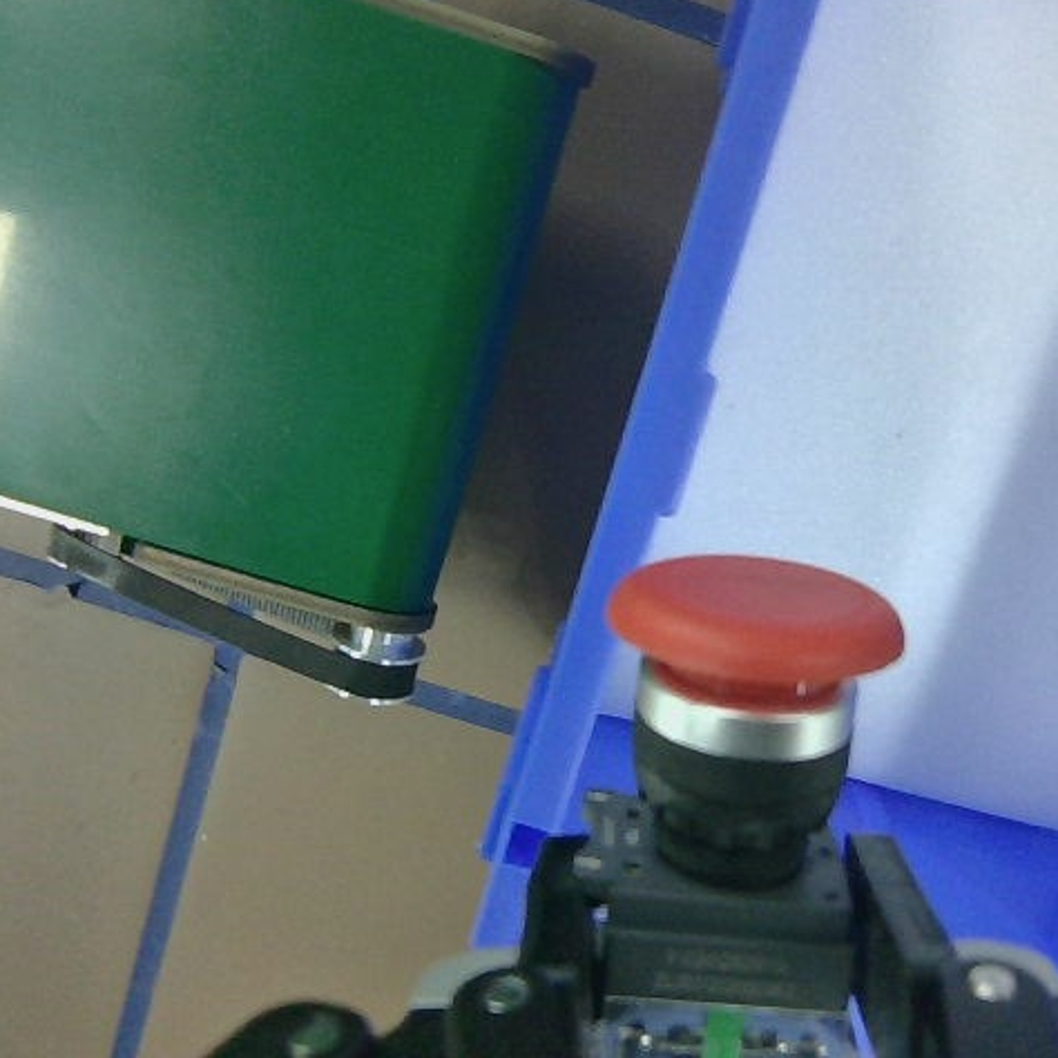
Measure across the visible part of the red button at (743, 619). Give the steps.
Actual span ≈ 4.1 cm
Endpoints: (608, 615), (900, 625)
Apparent span = √((900 - 608)² + (625 - 615)²) = 292 px
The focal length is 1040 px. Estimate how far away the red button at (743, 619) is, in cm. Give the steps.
Distance from the camera = focal length × actual span / apparent span = 1040 × 4.1 / 292 = 14.6 cm
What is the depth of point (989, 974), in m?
0.112
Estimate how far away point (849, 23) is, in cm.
29.0
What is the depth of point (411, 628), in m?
0.288
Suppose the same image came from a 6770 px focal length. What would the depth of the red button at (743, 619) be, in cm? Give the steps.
Distance from the camera = focal length × actual span / apparent span = 6770 × 4.1 / 292 = 95.1 cm
